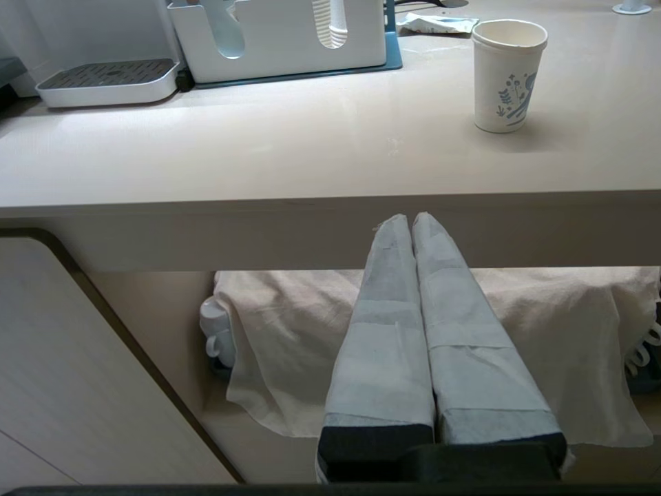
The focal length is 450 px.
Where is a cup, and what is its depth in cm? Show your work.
Pixel: (507, 38)
Opposite edges: (474, 76), (536, 76)
Size in pixels = 536 − 474 = 62 px
Physical size ≈ 5.7 cm
Distance = focal length × physical size / size in pixels = 450 × 5.7 / 62 = 41.4 cm
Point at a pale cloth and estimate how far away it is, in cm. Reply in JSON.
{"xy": [575, 314], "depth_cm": 66.3}
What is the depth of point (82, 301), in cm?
52.9
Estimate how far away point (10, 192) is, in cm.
46.2
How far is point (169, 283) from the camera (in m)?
0.680
